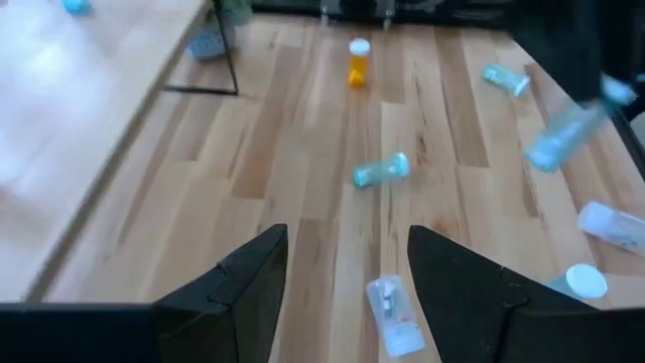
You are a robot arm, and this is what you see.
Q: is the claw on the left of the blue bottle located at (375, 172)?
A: yes
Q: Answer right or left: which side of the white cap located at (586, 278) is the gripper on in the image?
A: left
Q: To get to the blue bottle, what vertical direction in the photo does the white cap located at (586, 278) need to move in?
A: up
